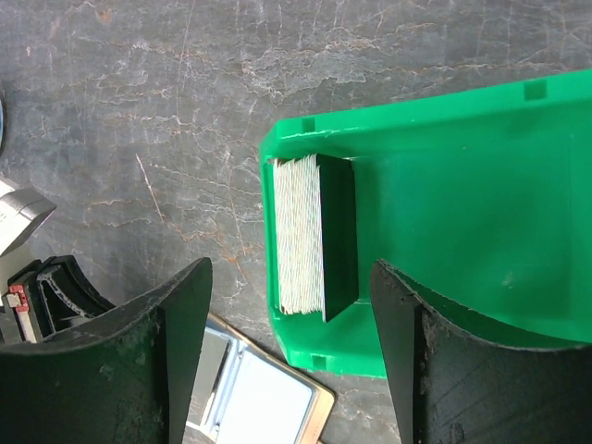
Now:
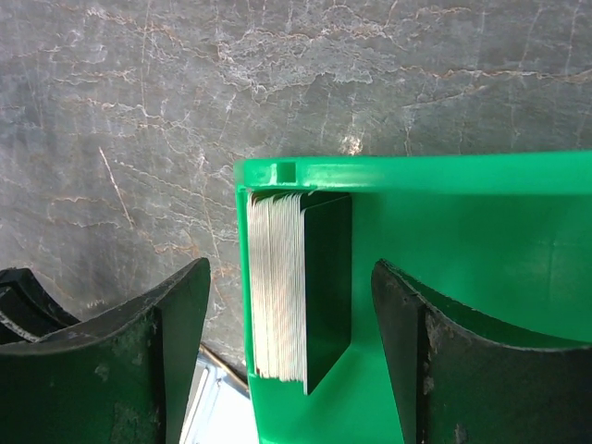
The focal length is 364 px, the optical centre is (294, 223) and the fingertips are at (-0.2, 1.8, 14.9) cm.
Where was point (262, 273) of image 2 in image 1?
[286, 224]
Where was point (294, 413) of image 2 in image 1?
[316, 335]
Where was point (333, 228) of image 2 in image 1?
[341, 189]
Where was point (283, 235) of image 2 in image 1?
[303, 187]
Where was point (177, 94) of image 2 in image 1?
[207, 104]
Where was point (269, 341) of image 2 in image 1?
[293, 280]
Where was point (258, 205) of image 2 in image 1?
[282, 167]
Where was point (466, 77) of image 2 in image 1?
[436, 71]
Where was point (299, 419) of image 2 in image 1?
[320, 339]
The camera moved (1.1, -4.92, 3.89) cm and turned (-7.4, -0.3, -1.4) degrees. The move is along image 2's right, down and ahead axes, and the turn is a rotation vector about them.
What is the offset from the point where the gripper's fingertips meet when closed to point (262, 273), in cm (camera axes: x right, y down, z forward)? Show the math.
In image 1: (286, 224)
Lens distortion: small
Corrected for the turn = (286, 224) rotated by (7.4, 0.3, 1.4) degrees = (288, 177)
Disparity in y = 177 − 273 = -96 px
Pixels from centre = 177 − 223 = -46 px
Depth = (focal length × move down − pixels from centre × move ahead) / disparity = (364 × (-4.92) − (-46) × 3.89) / (-96) = (-1790.88 − (-178.94)) / (-96) = -1611.94 / (-96) = 16.8 cm
Right of the camera = (x − centre x) × depth / focal length = (262 − 294) × 16.8 / 364 = -1.5 cm
Down from the camera = (y − centre y) × depth / focal length = (273 − 223) × 16.8 / 364 = 2.3 cm
From the fingertips = (right, down, depth) − fingertips = (-1.5, 2.3, 16.8) − (-0.2, 1.8, 14.9) = (-1.3, 0.5, 1.9) cm
If I closed now, would that point be between the fingertips? maybe
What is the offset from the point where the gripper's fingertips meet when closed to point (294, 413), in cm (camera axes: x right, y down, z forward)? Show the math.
In image 1: (316, 335)
Lens distortion: small
Corrected for the turn = (316, 335) rotated by (7.4, 0.3, 1.4) degrees = (315, 286)
Disparity in y = 286 − 413 = -127 px
Pixels from centre = 286 − 223 = 63 px
Depth = (focal length × move down − pixels from centre × move ahead) / disparity = (364 × (-4.92) − 63 × 3.89) / (-127) = (-1790.88 − 245.07) / (-127) = -2035.95 / (-127) = 16.0 cm
Right of the camera = (x − centre x) × depth / focal length = (294 − 294) × 16.0 / 364 = 0.0 cm
Down from the camera = (y − centre y) × depth / focal length = (413 − 223) × 16.0 / 364 = 8.4 cm
From the fingertips = (right, down, depth) − fingertips = (0.0, 8.4, 16.0) − (-0.2, 1.8, 14.9) = (0.2, 6.6, 1.1) cm
If I closed now, would that point be between the fingertips? no
